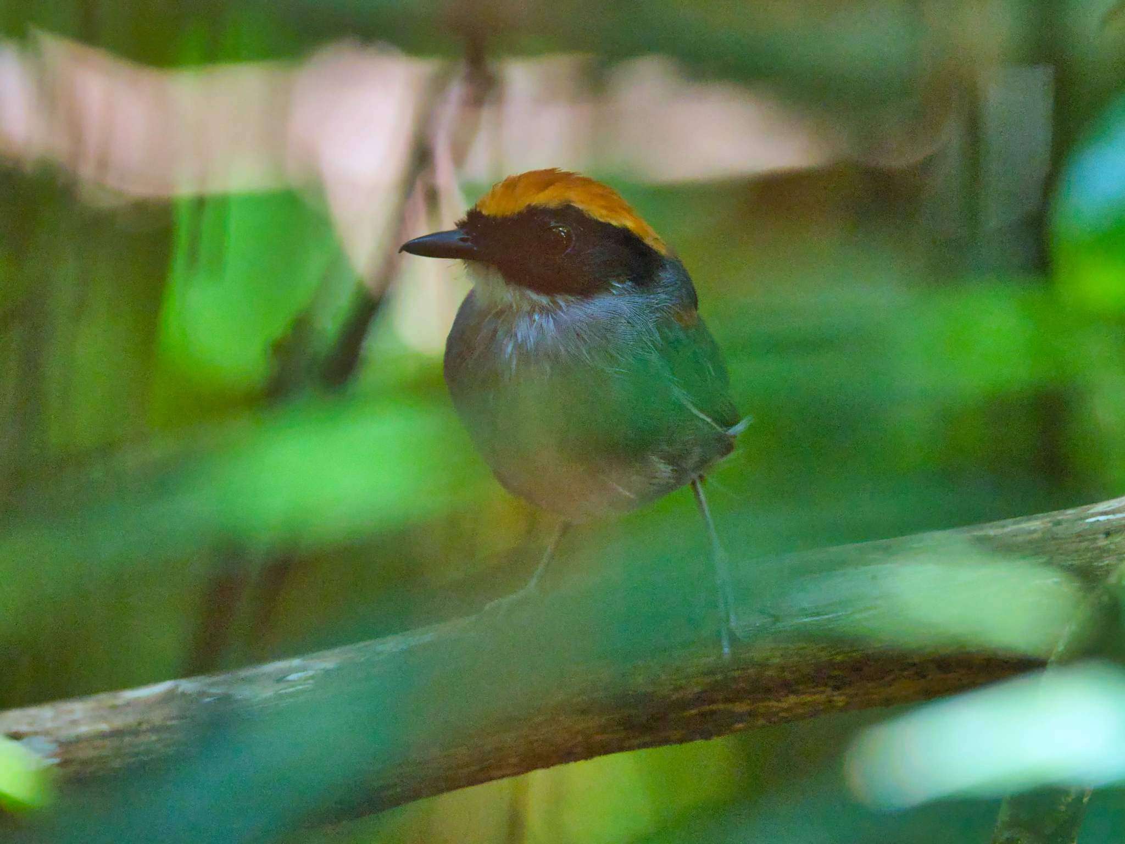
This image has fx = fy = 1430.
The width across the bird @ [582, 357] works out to 4.5 cm.
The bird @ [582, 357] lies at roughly 24.3 cm from the camera.
